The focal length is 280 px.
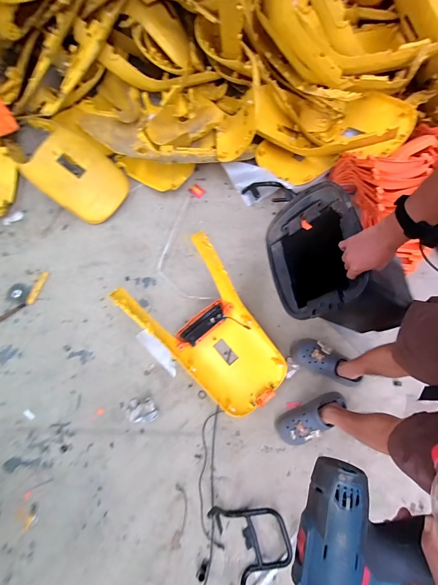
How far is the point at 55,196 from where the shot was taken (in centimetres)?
116.9

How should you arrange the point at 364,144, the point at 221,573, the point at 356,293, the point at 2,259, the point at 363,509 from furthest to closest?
the point at 2,259 > the point at 364,144 > the point at 221,573 > the point at 356,293 > the point at 363,509

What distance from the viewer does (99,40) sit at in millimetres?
1167

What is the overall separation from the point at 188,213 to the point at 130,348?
0.618 m

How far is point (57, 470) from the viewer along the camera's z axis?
1017 millimetres

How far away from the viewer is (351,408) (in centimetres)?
106.1

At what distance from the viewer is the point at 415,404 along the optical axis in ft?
3.483

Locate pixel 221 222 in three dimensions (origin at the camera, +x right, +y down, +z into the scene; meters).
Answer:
(0.009, -0.308, 1.254)

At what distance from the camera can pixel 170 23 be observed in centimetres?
125.5

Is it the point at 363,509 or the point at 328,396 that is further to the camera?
the point at 328,396

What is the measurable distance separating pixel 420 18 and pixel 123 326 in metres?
1.695

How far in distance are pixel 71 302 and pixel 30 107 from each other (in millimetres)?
963

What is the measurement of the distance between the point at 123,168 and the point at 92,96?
37.8cm

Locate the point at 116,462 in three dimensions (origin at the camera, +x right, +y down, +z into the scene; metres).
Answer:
(-0.368, 0.608, 1.020)

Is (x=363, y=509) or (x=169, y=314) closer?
(x=363, y=509)

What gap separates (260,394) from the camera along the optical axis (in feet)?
3.433

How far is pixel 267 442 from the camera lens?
102.9cm

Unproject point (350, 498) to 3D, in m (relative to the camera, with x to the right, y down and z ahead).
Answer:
(0.119, 0.187, 0.258)

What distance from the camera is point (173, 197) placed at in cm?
126.6

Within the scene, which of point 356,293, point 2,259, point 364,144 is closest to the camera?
point 356,293

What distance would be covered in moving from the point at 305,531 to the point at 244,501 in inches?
34.79

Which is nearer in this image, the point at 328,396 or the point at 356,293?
the point at 356,293

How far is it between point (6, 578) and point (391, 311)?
4.761ft
